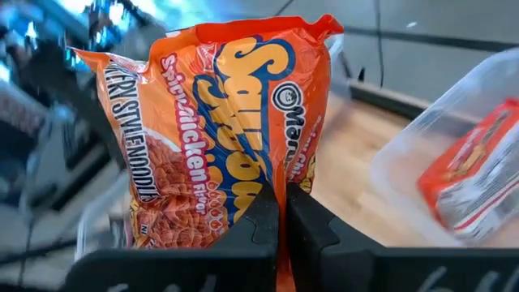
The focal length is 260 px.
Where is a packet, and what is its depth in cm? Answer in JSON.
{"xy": [215, 108], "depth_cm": 10.9}
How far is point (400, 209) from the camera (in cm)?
35.5
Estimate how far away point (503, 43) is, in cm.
132.3
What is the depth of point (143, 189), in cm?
12.1
